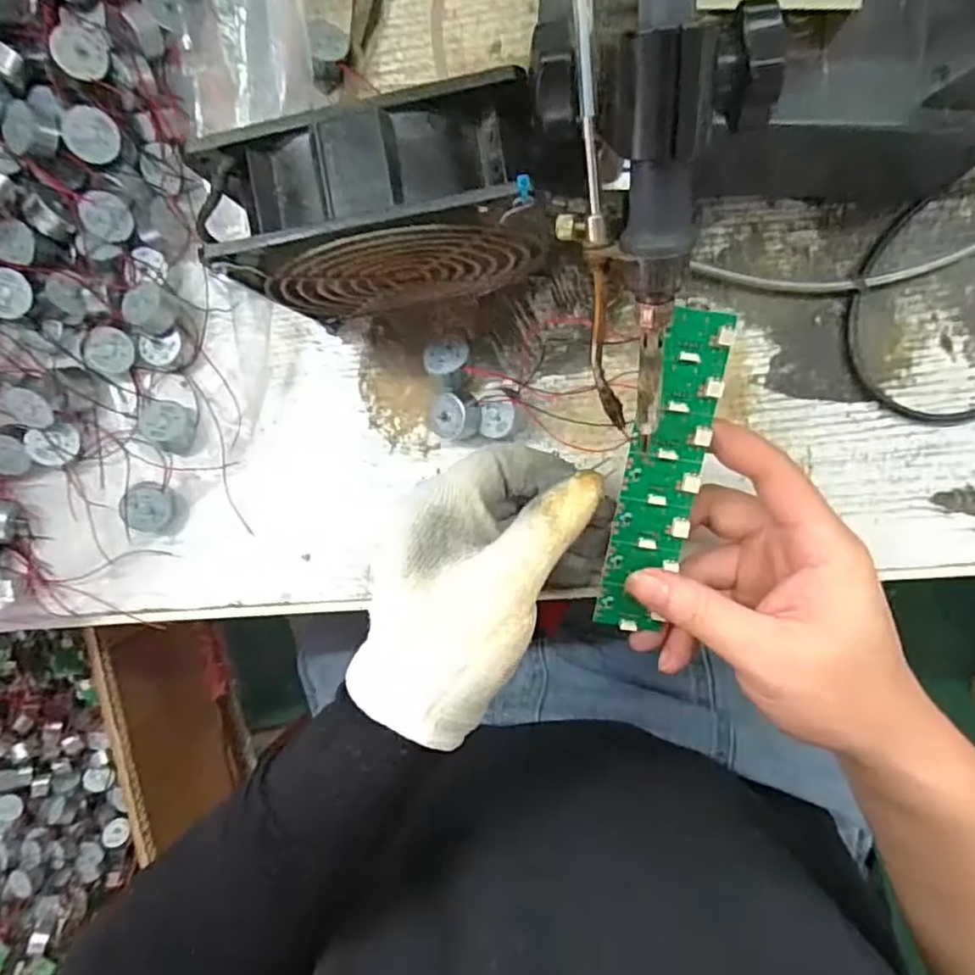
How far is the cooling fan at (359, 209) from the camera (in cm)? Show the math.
Edges: (201, 249), (581, 163)
Physical size ≈ 16.3 cm
Size in the image = √((581 - 201)² + (249 - 163)²) = 390 px
Focal length ≈ 640 px
Depth = focal length × physical size / size in the image = 640 × 16.3 / 390 = 26.7 cm
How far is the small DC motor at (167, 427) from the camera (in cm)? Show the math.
Edges: (137, 427), (198, 427)
Physical size ≈ 3.2 cm
Size in the image = 198 - 137 = 61 px
Depth = focal length × physical size / size in the image = 640 × 3.2 / 61 = 33.6 cm
